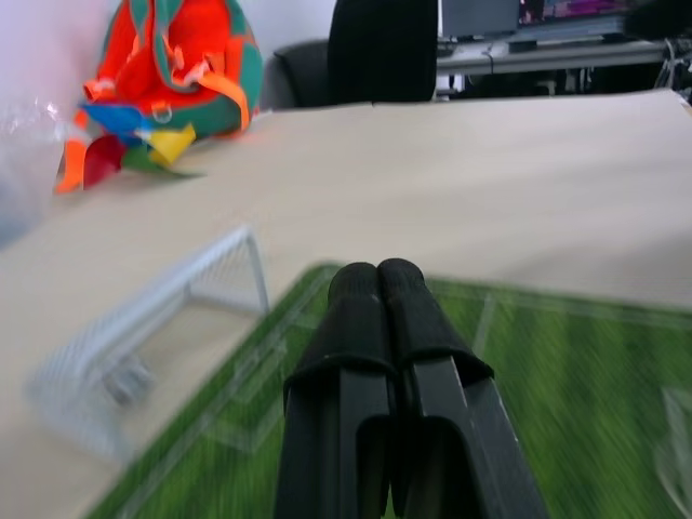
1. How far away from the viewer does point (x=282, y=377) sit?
21.1 cm
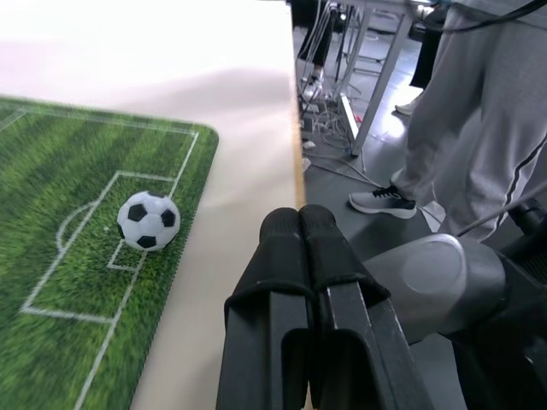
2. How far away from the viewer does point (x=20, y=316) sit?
10.8 cm
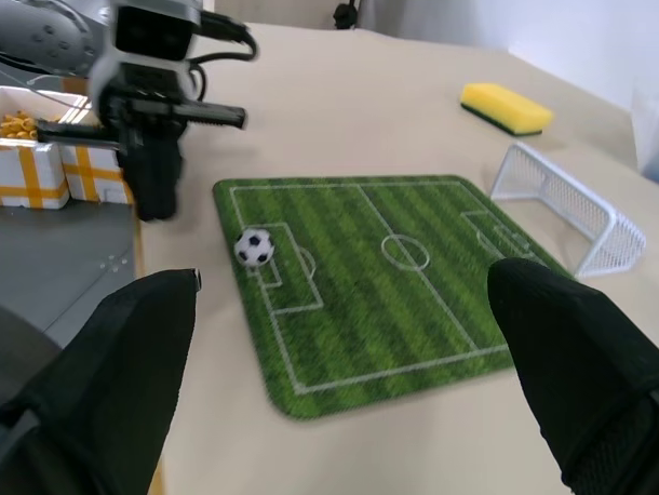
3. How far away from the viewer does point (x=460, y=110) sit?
56.7 cm
